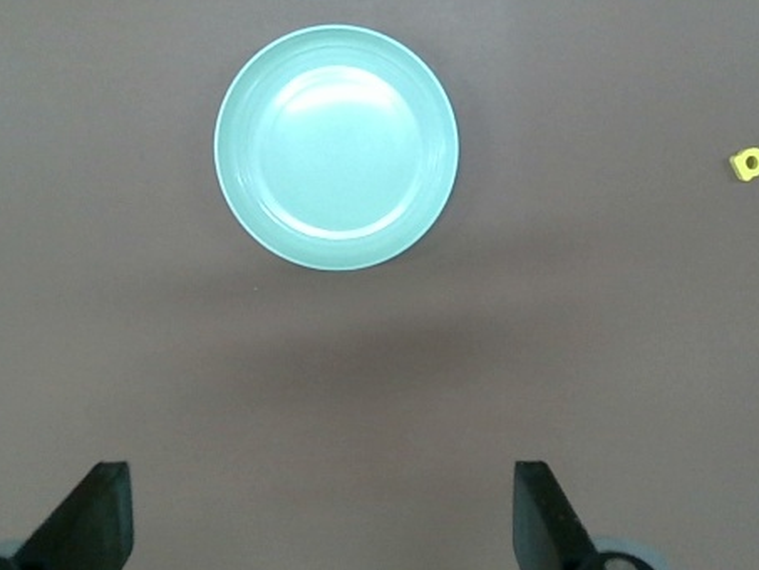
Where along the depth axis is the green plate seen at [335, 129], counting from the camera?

54 cm

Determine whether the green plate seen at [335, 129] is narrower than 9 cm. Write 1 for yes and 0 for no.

0

